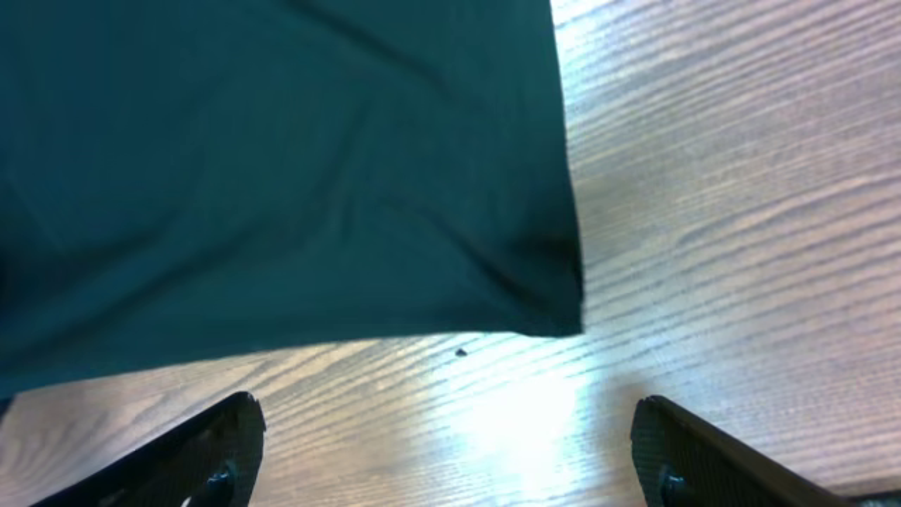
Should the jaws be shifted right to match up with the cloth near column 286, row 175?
no
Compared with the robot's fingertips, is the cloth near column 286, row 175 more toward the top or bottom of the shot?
top
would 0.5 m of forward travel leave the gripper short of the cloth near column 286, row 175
no
